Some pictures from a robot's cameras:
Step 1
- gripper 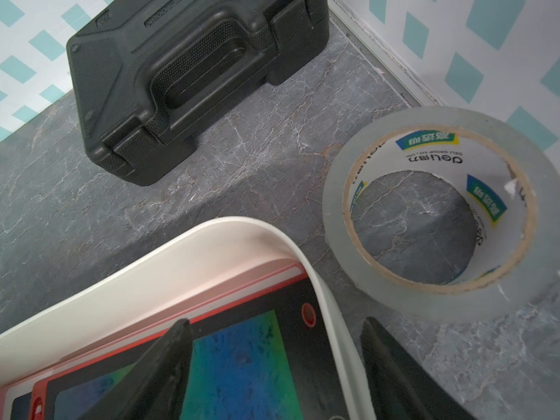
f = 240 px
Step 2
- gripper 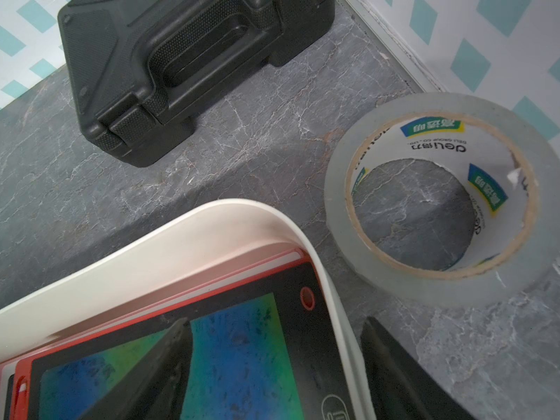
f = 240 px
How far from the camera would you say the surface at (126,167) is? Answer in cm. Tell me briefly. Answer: Maybe 24.7 cm.
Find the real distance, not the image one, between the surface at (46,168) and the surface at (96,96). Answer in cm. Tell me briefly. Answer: Close to 17.5 cm.
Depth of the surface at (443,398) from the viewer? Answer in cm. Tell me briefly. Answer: 6.0 cm or so.
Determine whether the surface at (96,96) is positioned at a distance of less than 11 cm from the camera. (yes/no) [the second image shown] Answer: No
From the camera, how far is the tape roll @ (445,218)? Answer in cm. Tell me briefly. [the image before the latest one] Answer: Its depth is about 15.5 cm.
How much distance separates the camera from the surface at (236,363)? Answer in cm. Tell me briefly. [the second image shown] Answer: Roughly 15.4 cm from the viewpoint.
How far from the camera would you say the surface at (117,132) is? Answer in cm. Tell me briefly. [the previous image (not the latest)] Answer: The camera is 18.7 cm from the surface at (117,132).
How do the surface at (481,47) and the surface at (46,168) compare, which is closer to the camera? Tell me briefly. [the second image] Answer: The surface at (481,47) is the nearer one.
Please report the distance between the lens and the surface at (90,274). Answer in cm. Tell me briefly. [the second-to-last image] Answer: 23.2 cm or so.
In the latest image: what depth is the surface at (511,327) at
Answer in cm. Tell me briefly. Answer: It's 13.2 cm away.
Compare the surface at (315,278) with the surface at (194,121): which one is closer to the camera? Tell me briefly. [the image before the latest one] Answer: Looks like the surface at (315,278).
